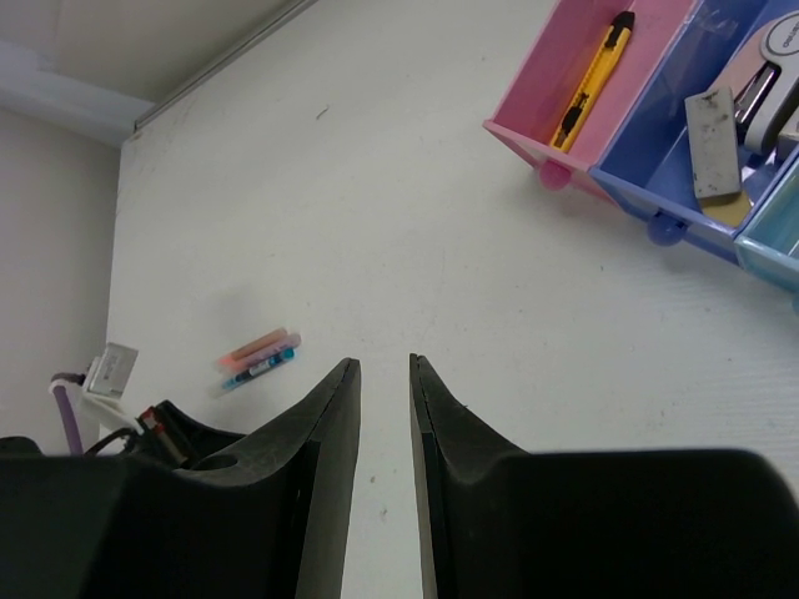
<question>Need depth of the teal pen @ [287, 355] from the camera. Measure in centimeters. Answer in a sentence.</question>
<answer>The camera is separated from the teal pen @ [287, 355] by 47.5 cm.</answer>
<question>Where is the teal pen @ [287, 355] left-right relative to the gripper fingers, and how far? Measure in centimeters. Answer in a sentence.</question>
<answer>The horizontal offset in the image from the tool tip to the teal pen @ [287, 355] is 10.4 cm to the left.</answer>
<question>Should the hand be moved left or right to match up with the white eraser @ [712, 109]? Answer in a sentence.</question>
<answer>Measured against the claw, the white eraser @ [712, 109] lies right.</answer>
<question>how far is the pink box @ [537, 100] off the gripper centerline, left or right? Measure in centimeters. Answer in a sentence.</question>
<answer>The side offset from the fingertips to the pink box @ [537, 100] works out to 9.0 cm to the right.</answer>
